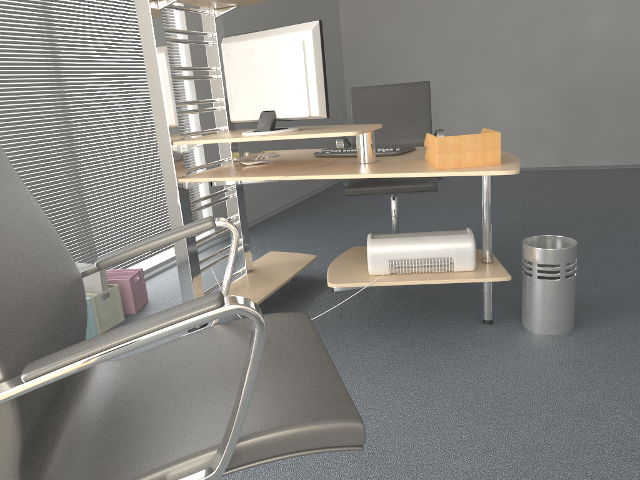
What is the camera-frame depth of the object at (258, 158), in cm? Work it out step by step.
Edges: (238, 157), (278, 156)
True size across the view ≈ 19.1 cm
Size in the image = √((278 - 238)² + (157 - 156)²) = 40 px
Focal length ≈ 550 px
Distance from the camera = focal length · true size / size in the image = 550 · 19.1 / 40 = 262.6 cm
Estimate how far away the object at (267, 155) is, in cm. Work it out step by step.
Edges: (257, 156), (279, 154)
True size across the view ≈ 11.4 cm
Size in the image = √((279 - 257)² + (156 - 154)²) = 22 px
Distance from the camera = focal length · true size / size in the image = 550 · 11.4 / 22 = 285.0 cm
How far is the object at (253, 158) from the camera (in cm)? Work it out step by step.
Edges: (238, 161), (264, 162)
True size across the view ≈ 13.2 cm
Size in the image = √((264 - 238)² + (162 - 161)²) = 26 px
Distance from the camera = focal length · true size / size in the image = 550 · 13.2 / 26 = 279.2 cm
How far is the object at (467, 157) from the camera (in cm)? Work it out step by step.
Edges: (424, 159), (501, 159)
True size across the view ≈ 29.5 cm
Size in the image = 501 - 424 = 77 px
Distance from the camera = focal length · true size / size in the image = 550 · 29.5 / 77 = 210.7 cm
